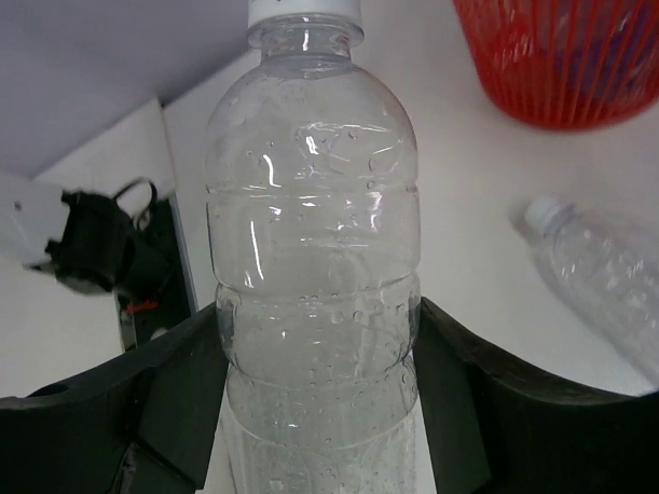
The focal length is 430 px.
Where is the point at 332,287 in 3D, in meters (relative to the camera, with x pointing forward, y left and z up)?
(0.113, -0.001, -0.011)

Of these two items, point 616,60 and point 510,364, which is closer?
point 510,364

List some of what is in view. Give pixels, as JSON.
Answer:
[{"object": "clear bottle", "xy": [314, 249]}]

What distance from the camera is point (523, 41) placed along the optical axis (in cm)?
29.8

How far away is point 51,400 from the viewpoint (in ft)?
0.217

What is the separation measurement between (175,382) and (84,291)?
0.367 m

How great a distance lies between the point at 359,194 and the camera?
0.112 meters

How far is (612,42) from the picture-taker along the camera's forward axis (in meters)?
0.266

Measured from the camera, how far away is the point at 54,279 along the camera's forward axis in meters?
0.581

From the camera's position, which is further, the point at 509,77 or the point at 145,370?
the point at 509,77

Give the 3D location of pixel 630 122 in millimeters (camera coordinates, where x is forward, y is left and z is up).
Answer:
(351, -253, 105)

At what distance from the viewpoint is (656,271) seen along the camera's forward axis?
30.1 cm

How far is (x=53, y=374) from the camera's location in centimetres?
51.8

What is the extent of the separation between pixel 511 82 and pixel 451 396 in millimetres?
322

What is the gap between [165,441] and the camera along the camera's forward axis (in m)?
0.089

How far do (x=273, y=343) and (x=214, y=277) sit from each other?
0.368 metres

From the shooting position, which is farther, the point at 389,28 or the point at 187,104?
the point at 187,104

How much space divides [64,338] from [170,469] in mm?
537
